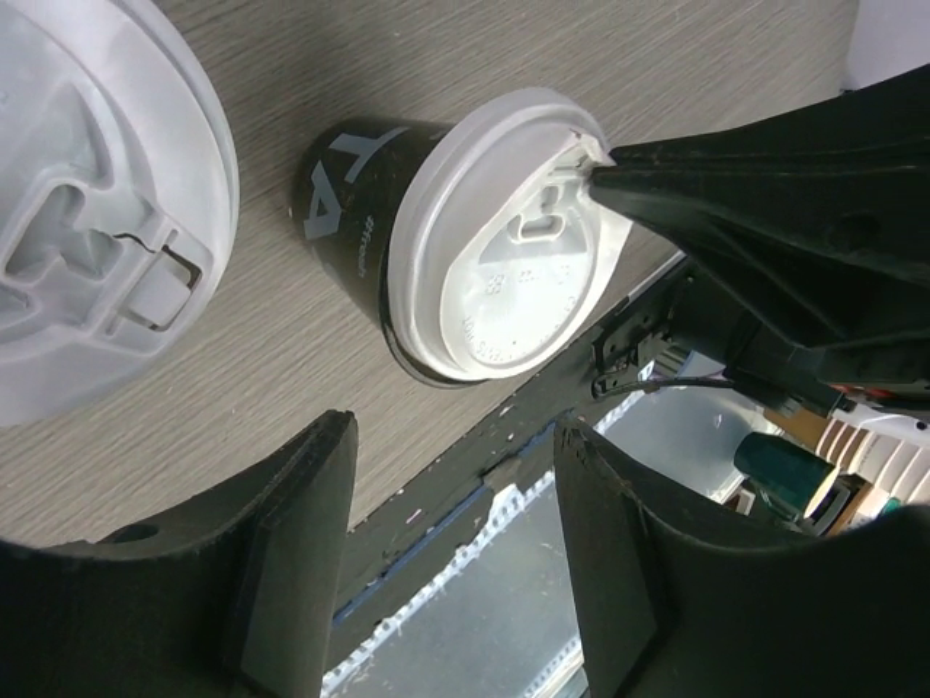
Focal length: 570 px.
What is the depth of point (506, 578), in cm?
50.2
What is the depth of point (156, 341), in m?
0.113
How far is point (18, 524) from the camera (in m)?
0.213
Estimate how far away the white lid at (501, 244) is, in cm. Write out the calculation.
Physical size ≈ 8.3 cm
Edges: (421, 359), (590, 118)
Size in the image = √((590 - 421)² + (359 - 118)²) = 294 px
Depth = focal length · physical size / size in the image = 570 · 8.3 / 294 = 16.1 cm
